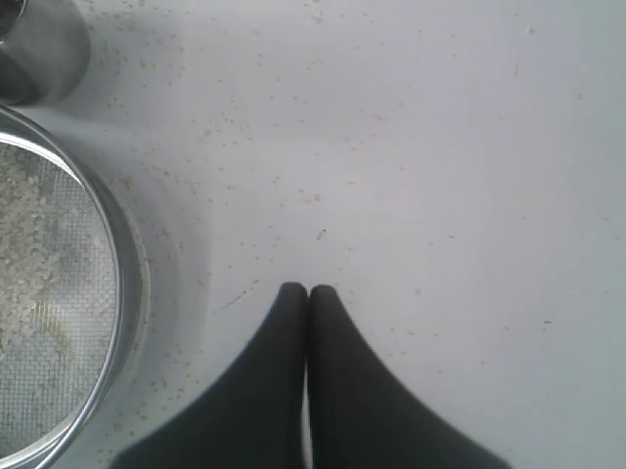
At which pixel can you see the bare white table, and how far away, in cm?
(x=469, y=147), 30.6 cm

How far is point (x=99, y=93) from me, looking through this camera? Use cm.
Roughly 30.9 cm.

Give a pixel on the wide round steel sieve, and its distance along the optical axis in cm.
(x=127, y=283), 27.1 cm

